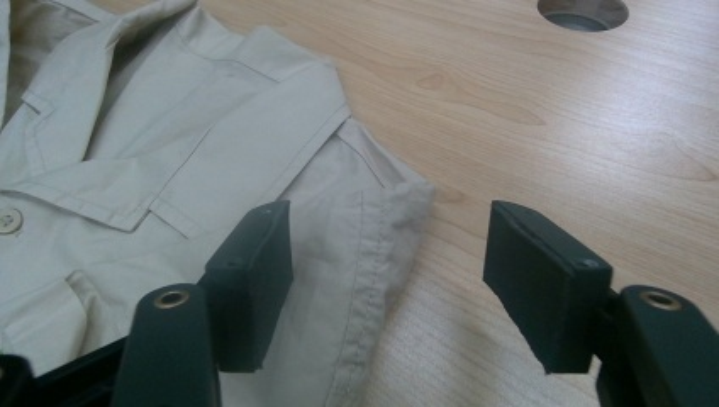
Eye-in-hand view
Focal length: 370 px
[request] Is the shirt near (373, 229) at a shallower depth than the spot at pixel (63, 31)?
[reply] Yes
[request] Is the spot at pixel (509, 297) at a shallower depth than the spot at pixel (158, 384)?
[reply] No
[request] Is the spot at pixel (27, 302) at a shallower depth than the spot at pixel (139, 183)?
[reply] Yes
